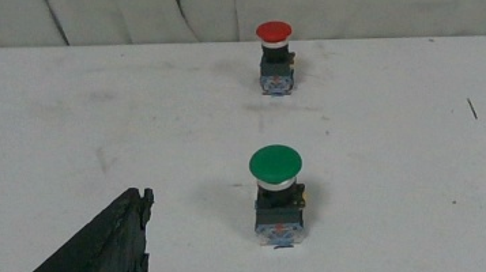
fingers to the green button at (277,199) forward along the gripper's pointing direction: 22 cm
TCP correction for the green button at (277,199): left 3 cm, down 21 cm
